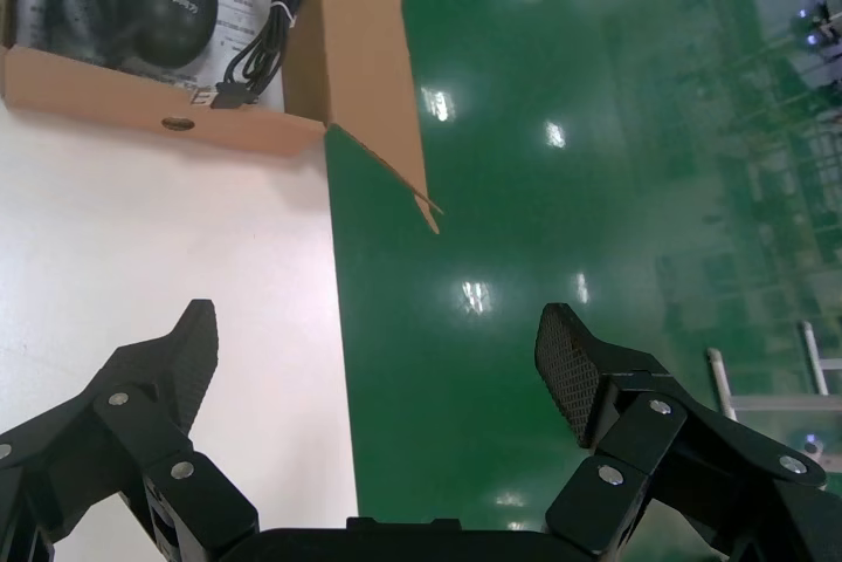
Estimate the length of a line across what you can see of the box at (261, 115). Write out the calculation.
Actual span ≈ 24.7 cm
Edges: (66, 115), (418, 115)
Apparent span = 418 - 66 = 352 px
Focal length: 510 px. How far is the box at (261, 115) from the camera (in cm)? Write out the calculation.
Depth = focal length · actual span / apparent span = 510 · 24.7 / 352 = 35.8 cm
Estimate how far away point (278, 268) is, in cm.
33.4
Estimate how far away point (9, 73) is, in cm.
24.1
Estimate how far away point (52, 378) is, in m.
0.261
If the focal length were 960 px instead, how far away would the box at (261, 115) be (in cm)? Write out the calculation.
Depth = focal length · actual span / apparent span = 960 · 24.7 / 352 = 67.4 cm
